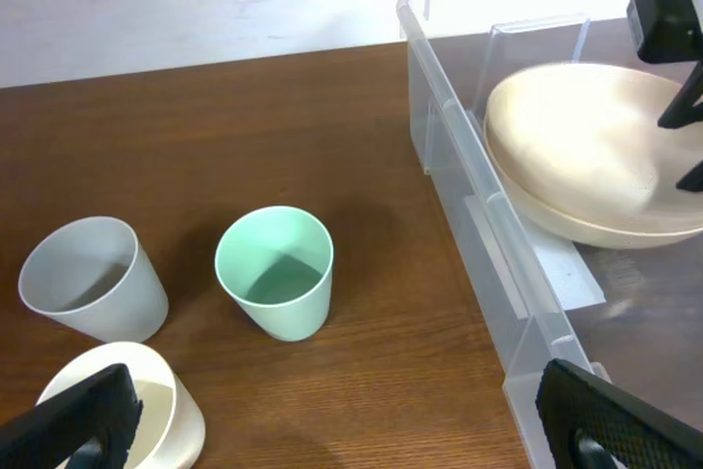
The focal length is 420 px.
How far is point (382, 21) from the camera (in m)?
0.534
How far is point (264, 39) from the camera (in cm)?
53.9
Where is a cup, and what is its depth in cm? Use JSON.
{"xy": [87, 284], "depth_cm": 32.8}
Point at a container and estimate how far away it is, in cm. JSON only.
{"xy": [660, 339], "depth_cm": 30.5}
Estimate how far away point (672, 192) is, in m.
0.338
